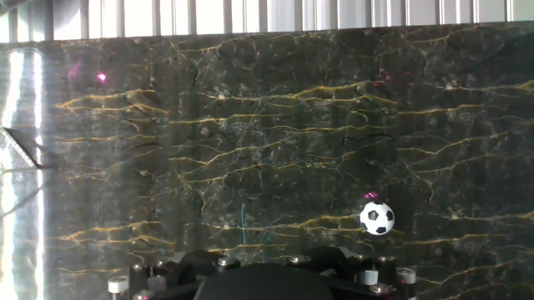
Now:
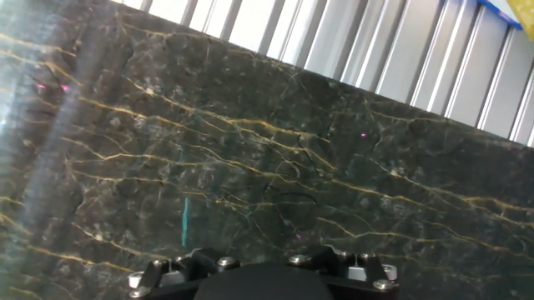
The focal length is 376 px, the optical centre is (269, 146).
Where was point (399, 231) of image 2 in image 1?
[471, 135]
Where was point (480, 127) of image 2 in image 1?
[510, 19]
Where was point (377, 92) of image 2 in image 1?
[408, 22]
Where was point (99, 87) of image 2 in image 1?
[182, 109]
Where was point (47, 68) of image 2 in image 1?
[137, 109]
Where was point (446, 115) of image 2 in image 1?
[476, 20]
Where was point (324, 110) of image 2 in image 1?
[368, 57]
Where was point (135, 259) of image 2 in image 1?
[261, 234]
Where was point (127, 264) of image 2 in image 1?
[256, 241]
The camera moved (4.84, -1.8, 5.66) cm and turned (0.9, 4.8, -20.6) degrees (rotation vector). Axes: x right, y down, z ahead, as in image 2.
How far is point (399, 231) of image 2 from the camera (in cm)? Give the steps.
In image 1: (471, 135)
Lens distortion: small
Without the rotation = (471, 135) rotated by (-0.9, -4.8, 20.6) degrees = (423, 205)
Parallax in y = 205 − 231 = -26 px
Pixels from centre = 205 − 146 = 59 px
Depth = (focal length × move down − pixels from centre × move ahead) / parallax = (376 × (-1.8) − 59 × 5.66) / (-26) = (-676.8 − 333.94) / (-26) = -1010.74 / (-26) = 38.9 cm
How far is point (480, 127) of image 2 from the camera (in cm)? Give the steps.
In image 1: (510, 19)
Lens distortion: small
Without the rotation = (510, 19) rotated by (-0.9, -4.8, 20.6) degrees = (494, 114)
Parallax in x = 494 − 480 = 14 px
Pixels from centre = 494 − 269 = 225 px
Depth = (focal length × move right − pixels from centre × move ahead) / parallax = (376 × 4.84 − 225 × 5.66) / 14 = (1819.84 − 1273.5) / 14 = 546.34 / 14 = 39.0 cm
